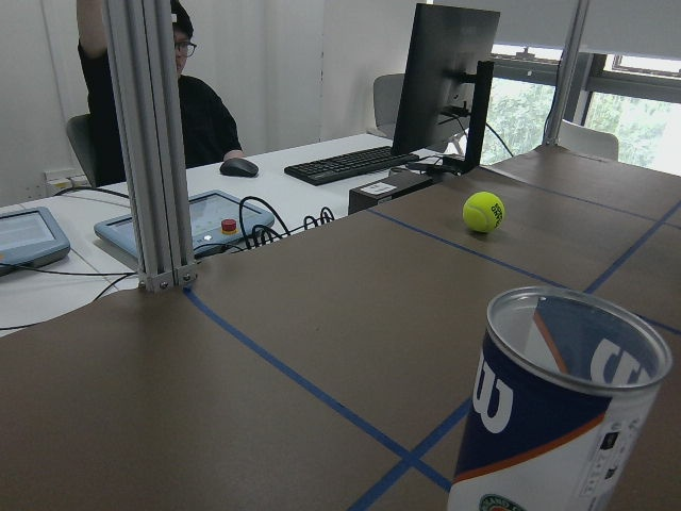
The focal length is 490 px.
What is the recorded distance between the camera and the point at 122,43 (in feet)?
1.619

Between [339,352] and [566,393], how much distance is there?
355 millimetres

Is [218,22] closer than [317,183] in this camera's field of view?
No

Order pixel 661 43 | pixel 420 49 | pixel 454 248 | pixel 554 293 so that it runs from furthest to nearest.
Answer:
1. pixel 661 43
2. pixel 420 49
3. pixel 454 248
4. pixel 554 293

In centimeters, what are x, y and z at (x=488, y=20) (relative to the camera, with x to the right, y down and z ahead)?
(39.1, -62.4, 130.0)

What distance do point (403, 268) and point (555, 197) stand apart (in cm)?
49.3

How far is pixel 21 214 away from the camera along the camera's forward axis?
3.274 feet

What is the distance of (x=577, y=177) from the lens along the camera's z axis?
115.1cm

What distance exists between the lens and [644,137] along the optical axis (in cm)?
260.0

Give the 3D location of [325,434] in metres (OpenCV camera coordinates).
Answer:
(-0.014, 0.155, 0.432)

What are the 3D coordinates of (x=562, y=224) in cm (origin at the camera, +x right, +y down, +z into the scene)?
(40.2, -6.1, 89.5)

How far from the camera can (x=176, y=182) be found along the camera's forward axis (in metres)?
0.585

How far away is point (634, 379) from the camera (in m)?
0.221

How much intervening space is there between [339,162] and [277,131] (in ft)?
4.335

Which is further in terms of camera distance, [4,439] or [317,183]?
[317,183]

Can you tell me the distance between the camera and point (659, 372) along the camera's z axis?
0.655 ft

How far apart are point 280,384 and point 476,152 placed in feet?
3.217

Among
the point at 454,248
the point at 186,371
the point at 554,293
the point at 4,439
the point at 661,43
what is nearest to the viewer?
the point at 554,293

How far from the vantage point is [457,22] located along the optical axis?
1.147 metres

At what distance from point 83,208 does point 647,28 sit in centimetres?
245.5

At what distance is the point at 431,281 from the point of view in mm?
684

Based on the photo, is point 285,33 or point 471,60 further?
point 285,33

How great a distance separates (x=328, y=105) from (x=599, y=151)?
1.256 metres
